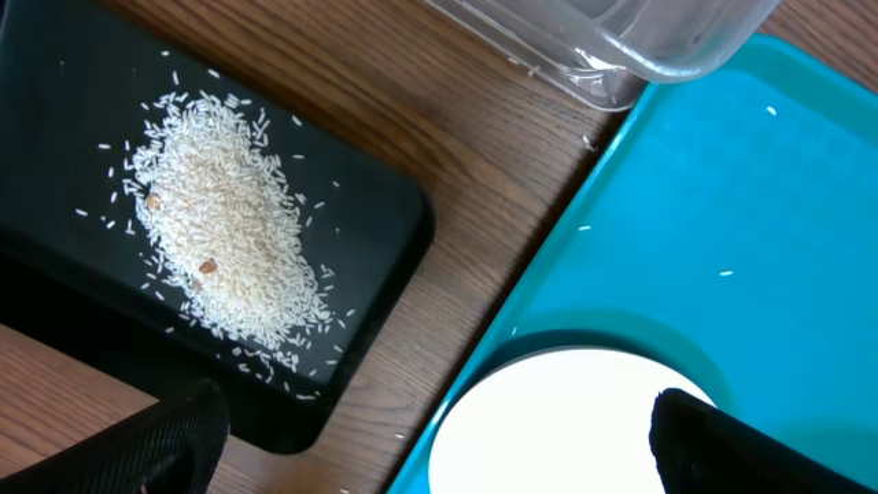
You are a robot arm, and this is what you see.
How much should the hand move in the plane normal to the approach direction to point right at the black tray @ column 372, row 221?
left by 3.9 centimetres, down by 2.8 centimetres

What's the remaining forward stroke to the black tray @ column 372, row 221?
approx. 17.0 centimetres

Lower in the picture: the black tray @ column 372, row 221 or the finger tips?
the finger tips

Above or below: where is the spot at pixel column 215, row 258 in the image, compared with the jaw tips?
above

